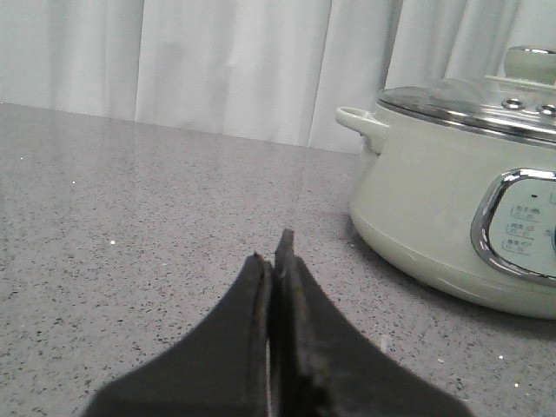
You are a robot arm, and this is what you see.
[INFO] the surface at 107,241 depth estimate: 34 cm
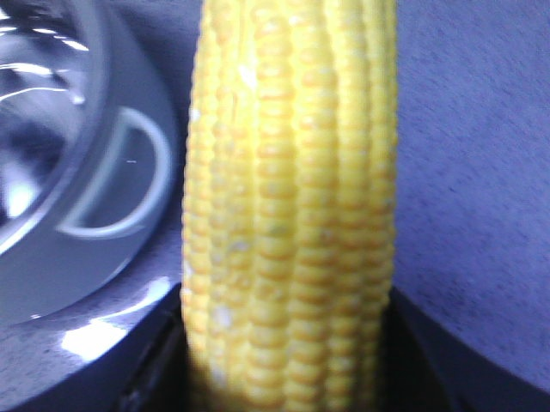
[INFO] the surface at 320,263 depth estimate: 8 cm
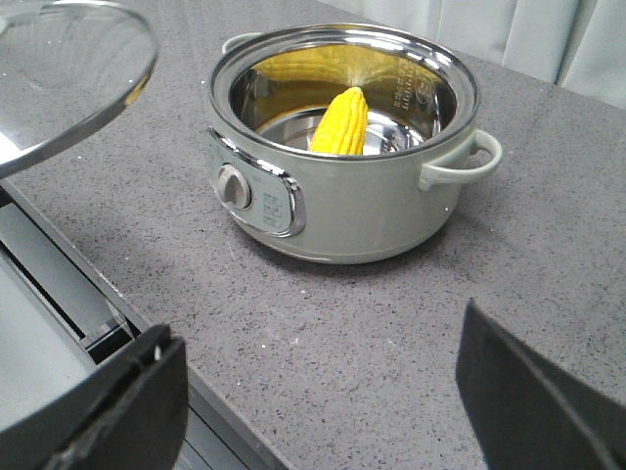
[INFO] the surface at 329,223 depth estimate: 38 cm
